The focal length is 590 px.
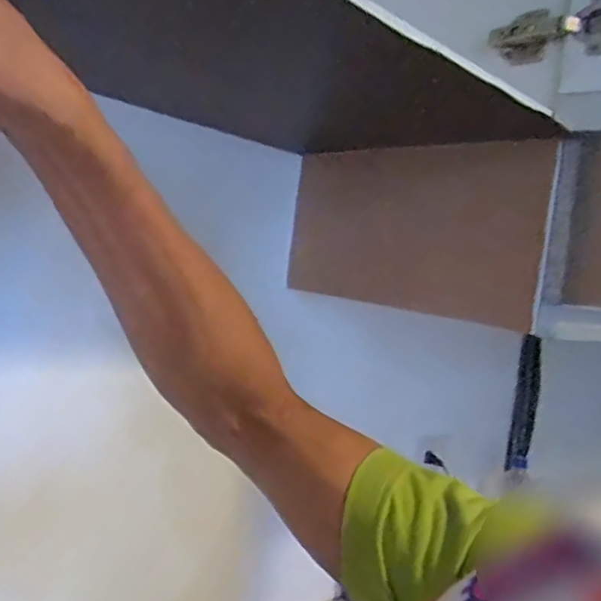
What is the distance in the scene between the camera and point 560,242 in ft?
2.071

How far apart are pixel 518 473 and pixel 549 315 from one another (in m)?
0.793

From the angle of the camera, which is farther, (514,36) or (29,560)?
(29,560)

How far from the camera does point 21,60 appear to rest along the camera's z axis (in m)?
0.228

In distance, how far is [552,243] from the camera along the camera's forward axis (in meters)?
0.629

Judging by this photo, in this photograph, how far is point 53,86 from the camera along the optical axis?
0.789 ft

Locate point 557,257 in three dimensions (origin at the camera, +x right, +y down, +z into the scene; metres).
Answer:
(0.272, -0.047, 0.630)

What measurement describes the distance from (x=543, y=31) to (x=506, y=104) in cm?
15.8

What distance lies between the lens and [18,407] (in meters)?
0.735

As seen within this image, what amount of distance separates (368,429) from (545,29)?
0.876 meters

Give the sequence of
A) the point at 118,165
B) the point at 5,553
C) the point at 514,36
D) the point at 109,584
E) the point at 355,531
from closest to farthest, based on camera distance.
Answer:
the point at 118,165, the point at 355,531, the point at 514,36, the point at 5,553, the point at 109,584

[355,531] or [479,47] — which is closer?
[355,531]

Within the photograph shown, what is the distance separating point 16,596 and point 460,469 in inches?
34.91

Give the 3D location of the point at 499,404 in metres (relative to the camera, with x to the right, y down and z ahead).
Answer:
(0.402, 0.209, 1.214)

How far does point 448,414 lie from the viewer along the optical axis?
4.016 ft

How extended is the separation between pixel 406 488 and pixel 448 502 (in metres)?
0.023

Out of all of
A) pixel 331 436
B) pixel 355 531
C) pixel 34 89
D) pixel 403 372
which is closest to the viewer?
pixel 34 89

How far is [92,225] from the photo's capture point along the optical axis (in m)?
0.297

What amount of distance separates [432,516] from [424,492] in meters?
0.014

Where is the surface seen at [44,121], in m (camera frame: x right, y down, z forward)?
(-0.109, -0.076, 0.245)

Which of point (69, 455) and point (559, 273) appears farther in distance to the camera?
point (69, 455)

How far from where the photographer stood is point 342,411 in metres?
1.238

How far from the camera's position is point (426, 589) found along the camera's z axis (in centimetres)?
30.3
